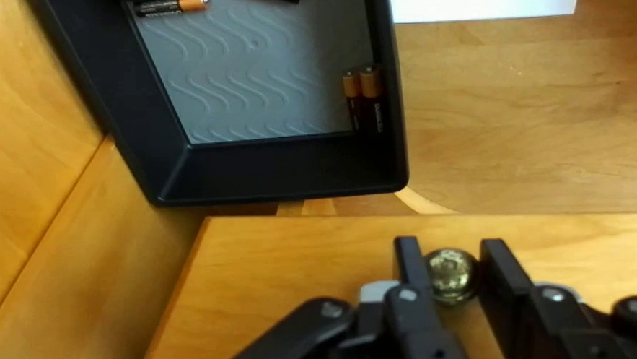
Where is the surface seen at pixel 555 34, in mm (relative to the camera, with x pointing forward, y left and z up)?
(300, -137, 83)

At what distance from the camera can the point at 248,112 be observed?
355mm

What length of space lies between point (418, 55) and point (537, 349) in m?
0.244

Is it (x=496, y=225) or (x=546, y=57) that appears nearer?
(x=496, y=225)

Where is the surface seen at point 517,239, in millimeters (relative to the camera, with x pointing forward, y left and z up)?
(181, -70, -21)

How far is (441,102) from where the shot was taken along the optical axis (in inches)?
13.73

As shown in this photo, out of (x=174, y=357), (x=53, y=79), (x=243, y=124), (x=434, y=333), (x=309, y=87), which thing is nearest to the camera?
(x=434, y=333)

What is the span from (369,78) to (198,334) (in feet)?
0.600

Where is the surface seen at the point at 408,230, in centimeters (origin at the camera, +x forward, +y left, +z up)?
(19.6, -3.4, -1.9)

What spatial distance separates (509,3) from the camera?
291 mm

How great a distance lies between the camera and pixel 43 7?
27.6 centimetres

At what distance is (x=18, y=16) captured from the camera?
0.912ft

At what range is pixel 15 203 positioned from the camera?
0.895 feet

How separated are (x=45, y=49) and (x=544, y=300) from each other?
0.280 metres

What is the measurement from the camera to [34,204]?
283 millimetres

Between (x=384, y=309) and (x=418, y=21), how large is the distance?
22.7cm

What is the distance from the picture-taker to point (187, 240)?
0.398 meters

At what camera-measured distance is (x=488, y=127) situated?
358 millimetres

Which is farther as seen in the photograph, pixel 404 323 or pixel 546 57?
pixel 546 57

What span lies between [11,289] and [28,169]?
60 millimetres

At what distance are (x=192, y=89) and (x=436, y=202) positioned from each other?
0.202m

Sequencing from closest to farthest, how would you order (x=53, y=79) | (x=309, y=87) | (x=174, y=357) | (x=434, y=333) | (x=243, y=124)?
(x=434, y=333)
(x=174, y=357)
(x=53, y=79)
(x=309, y=87)
(x=243, y=124)

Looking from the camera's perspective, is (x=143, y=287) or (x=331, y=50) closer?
(x=331, y=50)
